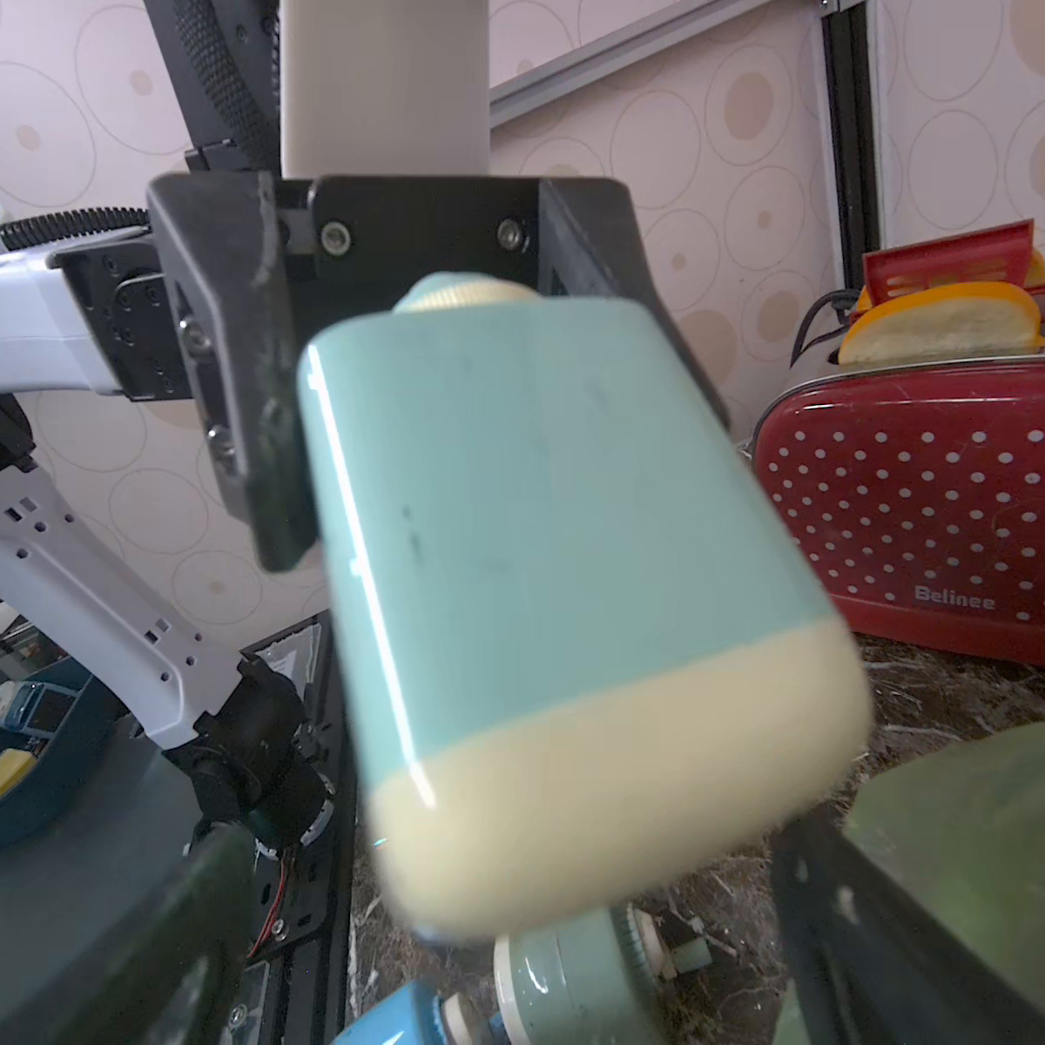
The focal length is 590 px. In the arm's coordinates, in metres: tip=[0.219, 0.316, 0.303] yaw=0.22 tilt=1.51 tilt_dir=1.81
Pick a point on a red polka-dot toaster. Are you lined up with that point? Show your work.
Red polka-dot toaster: pixel (999, 507)
Where the gripper would land, going straight down: (522, 853)
Offset right in the image ≈ 0.240 m
Offset up in the image ≈ 0.243 m
Image right, in the arm's axes = (cos(yaw), sin(yaw)) = (cos(0.22), sin(0.22)) = (0.976, 0.218)
Image up, in the arm's axes = (-sin(yaw), cos(yaw)) = (-0.218, 0.976)
Move = offset right × image right + offset up × image up = 0.240 × (0.976, 0.218) + 0.243 × (-0.218, 0.976) = (0.181, 0.289) m
Goal = tip + move = (0.219, 0.316) + (0.181, 0.289) = (0.400, 0.605) m
Distance to move = √(0.181² + 0.289²) = 0.341 m
Lined up (within 0.02 m)? 0.341 ≥ 0.02, so no
